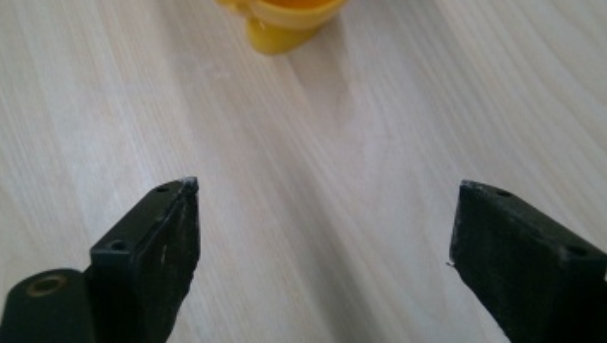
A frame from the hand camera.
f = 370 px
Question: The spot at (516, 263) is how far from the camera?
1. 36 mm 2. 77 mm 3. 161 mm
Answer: 2.

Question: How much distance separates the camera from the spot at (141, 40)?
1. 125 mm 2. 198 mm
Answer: 2.

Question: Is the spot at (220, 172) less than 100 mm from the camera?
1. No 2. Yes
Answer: 1.

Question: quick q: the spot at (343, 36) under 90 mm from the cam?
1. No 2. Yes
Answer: 1.

